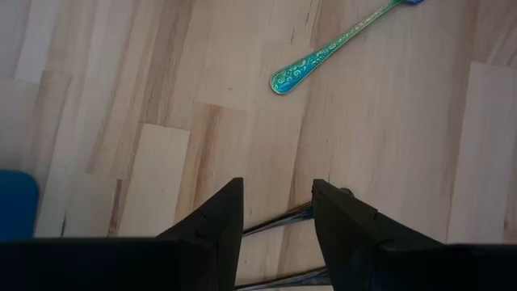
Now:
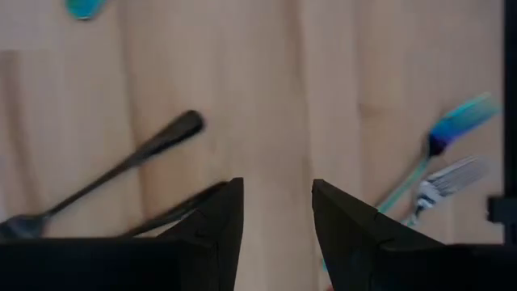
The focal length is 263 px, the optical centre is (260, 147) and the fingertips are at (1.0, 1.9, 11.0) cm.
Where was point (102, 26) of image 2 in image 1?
[293, 101]
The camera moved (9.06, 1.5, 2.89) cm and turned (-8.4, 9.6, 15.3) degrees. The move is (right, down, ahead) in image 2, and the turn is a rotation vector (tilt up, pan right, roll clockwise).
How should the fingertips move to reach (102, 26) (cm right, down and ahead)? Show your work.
Match in image 1: (293, 101)
Lens distortion: small
Without the rotation = (293, 101) rotated by (8.4, -9.6, -15.3) degrees = (231, 59)
Parallax in x = 231 − 102 = 129 px
Pixels from centre = 231 − 260 = -29 px
Depth = (focal length × move right − pixels from centre × move ahead) ÷ parallax = (263 × 9.06 − (-29) × 2.89) ÷ 129 = (2382.78 − (-83.81)) ÷ 129 = 2466.59 ÷ 129 = 19.1 cm
Right of the camera ≈ -11.7 cm
Down from the camera ≈ -9.0 cm
From the fingertips = (right, down, depth) − fingertips = (-11.7, -9.0, 19.1) − (1.0, 1.9, 11.0) = (-12.7, -10.9, 8.1) cm
Would the fingertips close on that exact spot? no
